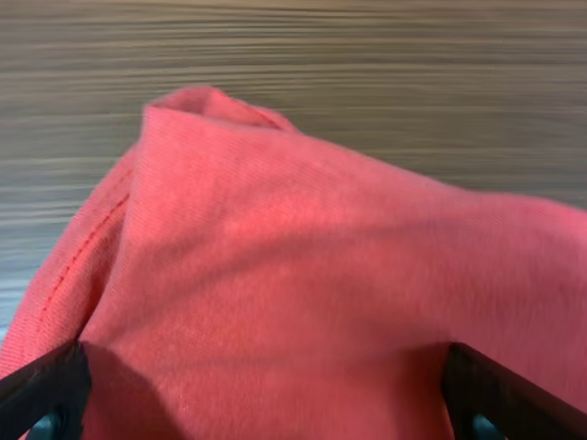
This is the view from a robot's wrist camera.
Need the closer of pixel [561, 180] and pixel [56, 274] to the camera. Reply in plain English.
Pixel [561, 180] and pixel [56, 274] differ in depth, and the closer of them is pixel [56, 274].
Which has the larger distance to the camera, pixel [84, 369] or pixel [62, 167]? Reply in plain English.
Checking pixel [84, 369] against pixel [62, 167], the farther from the camera turns out to be pixel [62, 167].
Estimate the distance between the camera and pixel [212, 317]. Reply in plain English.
The distance from the camera to pixel [212, 317] comes out to 9.8 cm.
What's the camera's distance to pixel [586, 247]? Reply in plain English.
The camera depth at pixel [586, 247] is 11.0 cm.
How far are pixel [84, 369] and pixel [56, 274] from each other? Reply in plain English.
distance from pixel [84, 369] to pixel [56, 274] is roughly 2.5 cm
